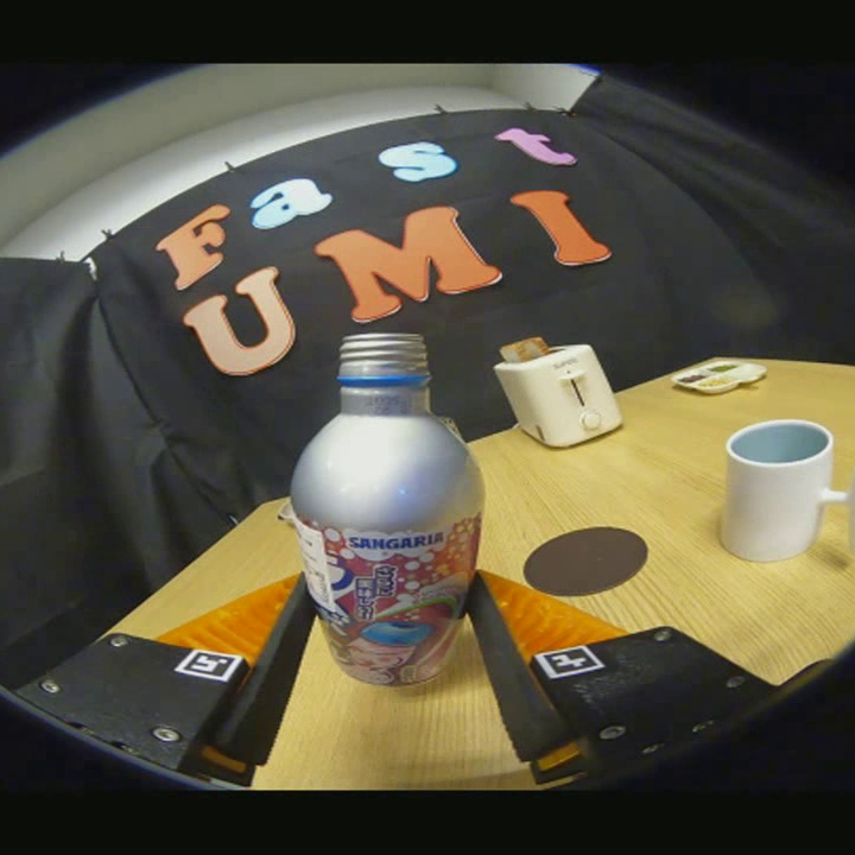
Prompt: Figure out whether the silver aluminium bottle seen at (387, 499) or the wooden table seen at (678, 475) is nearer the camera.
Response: The silver aluminium bottle

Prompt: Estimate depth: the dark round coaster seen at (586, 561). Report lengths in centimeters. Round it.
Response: About 22cm

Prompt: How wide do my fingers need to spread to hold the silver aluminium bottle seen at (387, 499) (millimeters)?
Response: About 55mm

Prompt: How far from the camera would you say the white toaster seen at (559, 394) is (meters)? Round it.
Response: About 0.44m

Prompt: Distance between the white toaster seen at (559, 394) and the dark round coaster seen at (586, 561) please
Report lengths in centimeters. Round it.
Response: About 29cm

